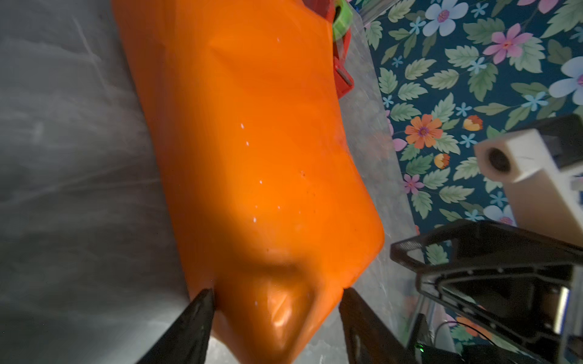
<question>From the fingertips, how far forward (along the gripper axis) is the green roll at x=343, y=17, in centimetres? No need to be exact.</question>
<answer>~25 cm</answer>
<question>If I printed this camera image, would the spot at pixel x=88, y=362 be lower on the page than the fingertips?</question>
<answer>yes</answer>
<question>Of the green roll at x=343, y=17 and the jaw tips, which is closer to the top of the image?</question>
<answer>the green roll at x=343, y=17</answer>
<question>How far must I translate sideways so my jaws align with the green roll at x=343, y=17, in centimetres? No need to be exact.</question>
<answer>8 cm right</answer>
